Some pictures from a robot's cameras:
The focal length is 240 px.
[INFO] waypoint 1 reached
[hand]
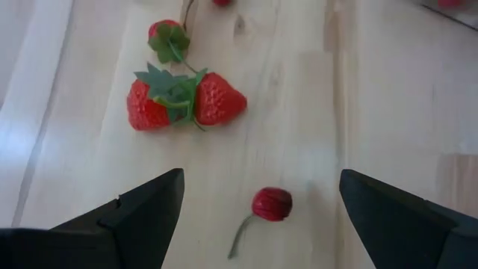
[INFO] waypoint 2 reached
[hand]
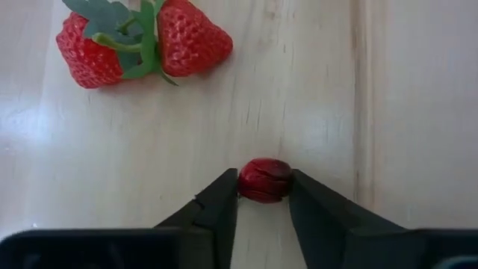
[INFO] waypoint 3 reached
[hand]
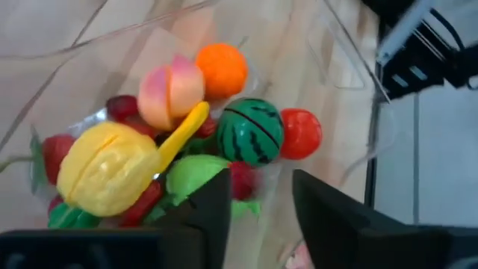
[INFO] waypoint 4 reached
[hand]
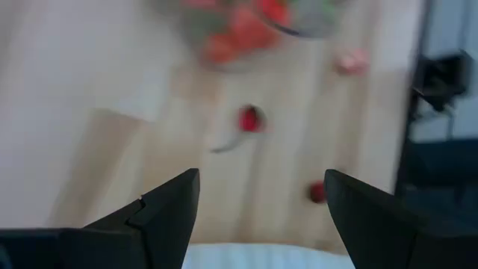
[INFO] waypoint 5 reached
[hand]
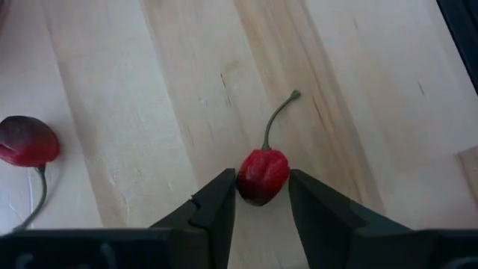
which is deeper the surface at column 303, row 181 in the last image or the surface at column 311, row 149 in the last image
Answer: The surface at column 311, row 149 in the last image
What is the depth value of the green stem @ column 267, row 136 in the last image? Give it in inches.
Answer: Around 4.4 inches
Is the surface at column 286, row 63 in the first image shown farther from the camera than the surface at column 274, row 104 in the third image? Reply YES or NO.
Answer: NO
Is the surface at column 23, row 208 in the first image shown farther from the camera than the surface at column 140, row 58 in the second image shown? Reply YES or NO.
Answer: YES
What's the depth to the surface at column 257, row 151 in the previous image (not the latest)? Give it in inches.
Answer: Around 8.6 inches
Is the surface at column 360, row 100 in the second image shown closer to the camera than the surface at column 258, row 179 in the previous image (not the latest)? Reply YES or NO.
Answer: YES
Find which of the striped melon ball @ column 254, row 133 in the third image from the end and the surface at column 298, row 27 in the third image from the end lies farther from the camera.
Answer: The surface at column 298, row 27 in the third image from the end
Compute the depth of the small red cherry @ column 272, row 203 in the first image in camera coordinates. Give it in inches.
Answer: Around 5.3 inches
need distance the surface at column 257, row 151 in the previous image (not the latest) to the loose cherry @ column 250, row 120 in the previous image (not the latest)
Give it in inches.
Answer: Around 1.3 inches
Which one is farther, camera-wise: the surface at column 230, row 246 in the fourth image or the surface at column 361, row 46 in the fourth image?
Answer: The surface at column 361, row 46 in the fourth image
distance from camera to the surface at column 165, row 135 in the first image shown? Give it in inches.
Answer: Around 6.6 inches
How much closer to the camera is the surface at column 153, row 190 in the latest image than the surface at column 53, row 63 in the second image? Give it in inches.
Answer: 0.8 inches
